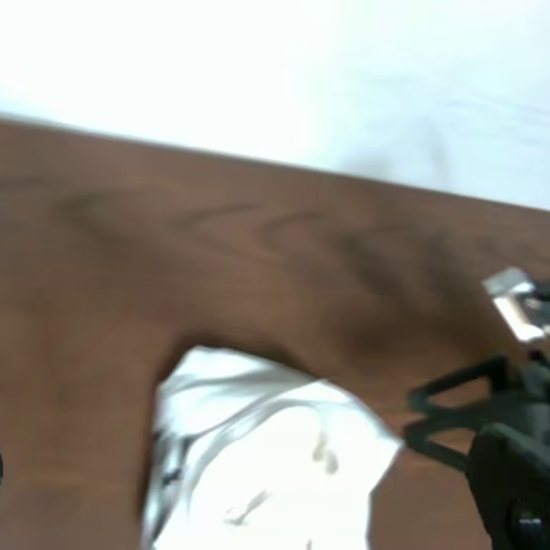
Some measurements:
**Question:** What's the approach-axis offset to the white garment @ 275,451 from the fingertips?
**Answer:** 207 mm

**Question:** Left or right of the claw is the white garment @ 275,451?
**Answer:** right

